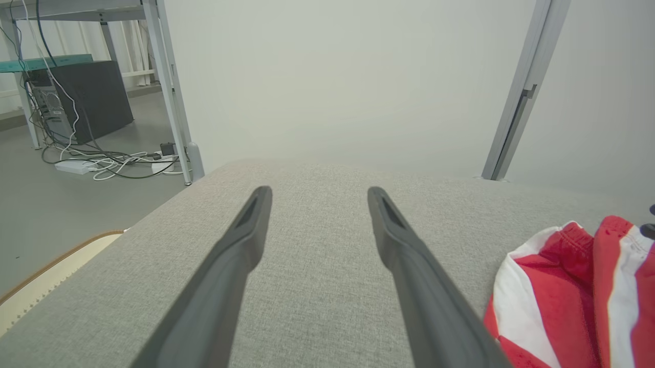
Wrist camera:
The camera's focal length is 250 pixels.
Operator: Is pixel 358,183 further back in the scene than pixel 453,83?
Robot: no
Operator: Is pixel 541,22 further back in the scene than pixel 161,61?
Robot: no
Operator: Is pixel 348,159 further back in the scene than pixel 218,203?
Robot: yes
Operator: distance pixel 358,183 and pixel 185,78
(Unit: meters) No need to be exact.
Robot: 0.74
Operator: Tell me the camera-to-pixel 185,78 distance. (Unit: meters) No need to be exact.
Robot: 0.82
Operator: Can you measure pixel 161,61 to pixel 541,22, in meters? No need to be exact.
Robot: 1.08
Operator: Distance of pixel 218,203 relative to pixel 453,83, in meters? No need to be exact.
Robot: 0.63
